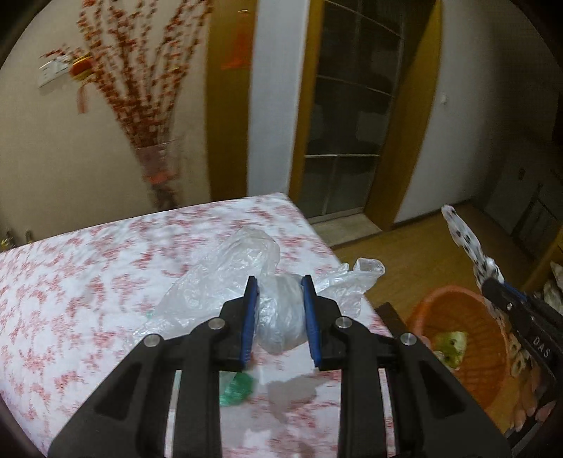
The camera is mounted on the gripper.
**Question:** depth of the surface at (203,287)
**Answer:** 12.9 cm

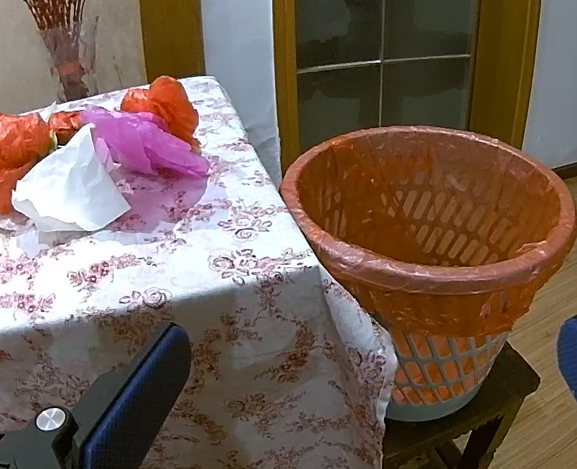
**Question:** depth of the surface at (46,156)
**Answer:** 39.8 cm

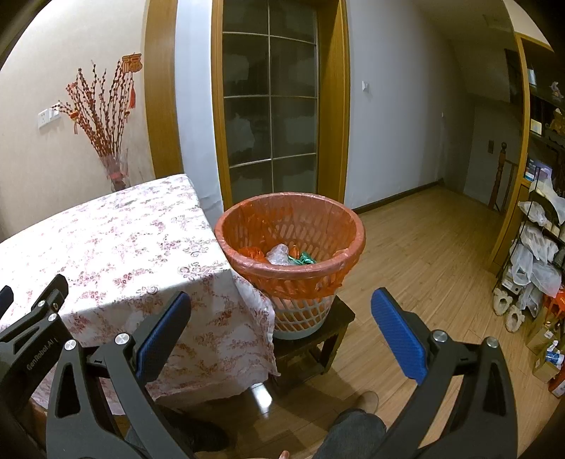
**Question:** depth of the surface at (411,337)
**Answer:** 6.7 cm

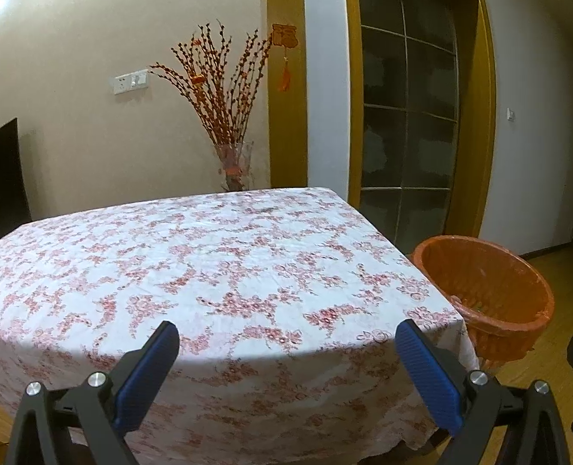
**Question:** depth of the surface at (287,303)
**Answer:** 28.8 cm

